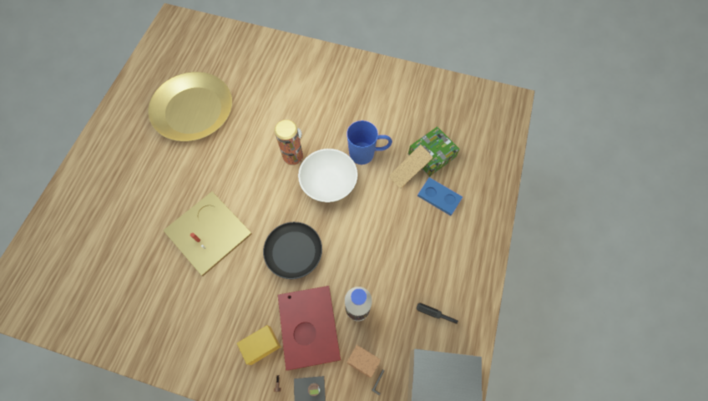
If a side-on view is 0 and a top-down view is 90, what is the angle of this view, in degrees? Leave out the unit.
67

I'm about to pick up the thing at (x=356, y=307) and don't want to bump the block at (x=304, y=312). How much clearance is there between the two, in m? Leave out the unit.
0.03

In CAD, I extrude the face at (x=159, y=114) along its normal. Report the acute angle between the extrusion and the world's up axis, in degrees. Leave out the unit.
30

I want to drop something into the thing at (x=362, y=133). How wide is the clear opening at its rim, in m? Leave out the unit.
0.07

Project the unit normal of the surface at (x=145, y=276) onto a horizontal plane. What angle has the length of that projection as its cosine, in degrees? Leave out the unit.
90

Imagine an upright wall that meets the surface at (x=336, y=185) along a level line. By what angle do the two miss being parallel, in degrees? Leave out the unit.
89

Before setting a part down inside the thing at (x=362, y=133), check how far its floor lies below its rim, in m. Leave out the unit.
0.09

